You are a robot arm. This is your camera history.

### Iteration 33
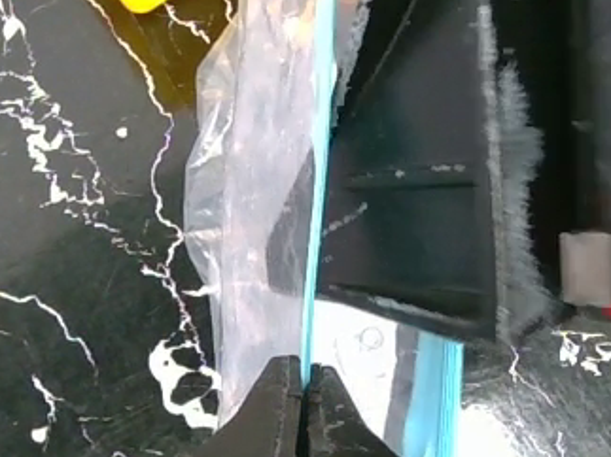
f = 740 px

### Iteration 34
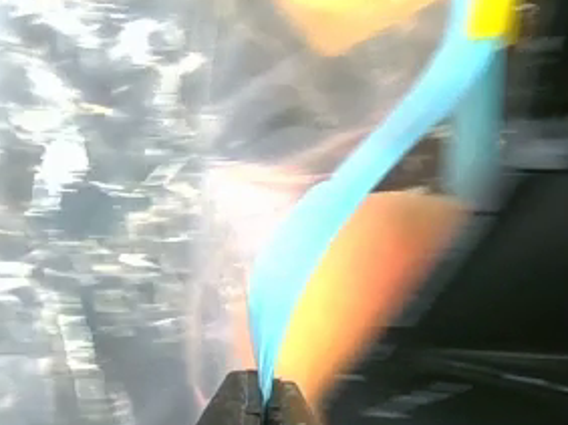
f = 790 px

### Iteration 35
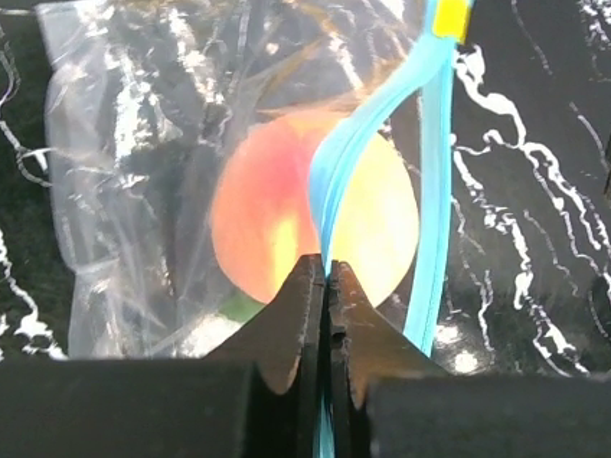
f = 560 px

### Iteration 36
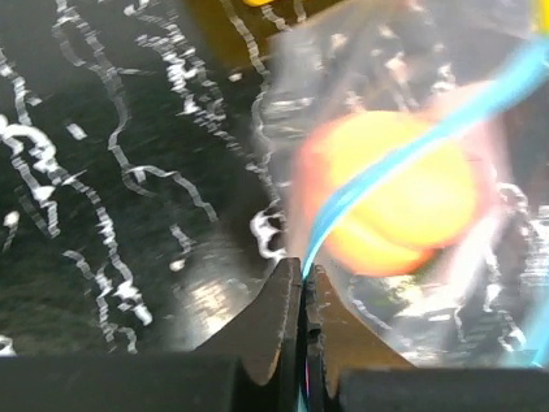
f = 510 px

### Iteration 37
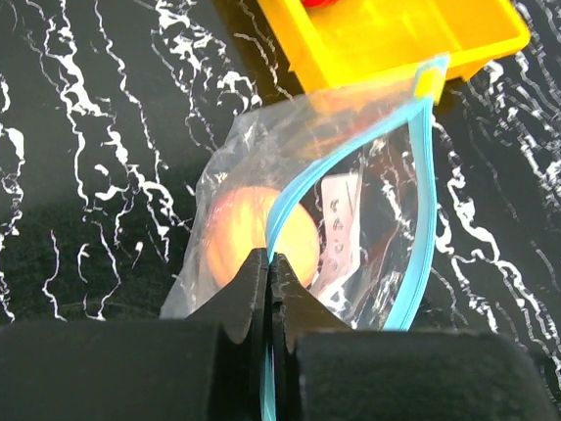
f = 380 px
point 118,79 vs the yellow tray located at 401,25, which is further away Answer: yellow tray located at 401,25
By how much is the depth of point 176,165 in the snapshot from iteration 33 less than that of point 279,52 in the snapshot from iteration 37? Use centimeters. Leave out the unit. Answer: 7
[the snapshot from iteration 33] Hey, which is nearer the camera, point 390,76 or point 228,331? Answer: point 390,76
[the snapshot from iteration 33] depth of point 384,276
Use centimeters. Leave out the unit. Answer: 14
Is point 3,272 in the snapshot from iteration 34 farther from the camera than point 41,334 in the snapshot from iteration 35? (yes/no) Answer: yes
